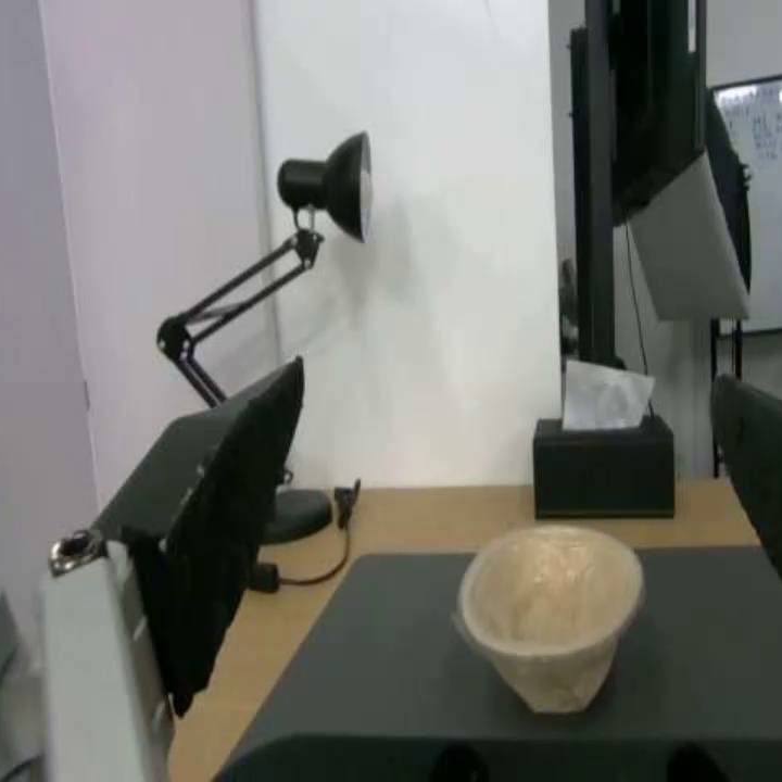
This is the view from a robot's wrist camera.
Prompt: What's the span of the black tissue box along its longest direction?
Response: 7.8 in

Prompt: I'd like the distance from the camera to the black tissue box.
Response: 30.1 in

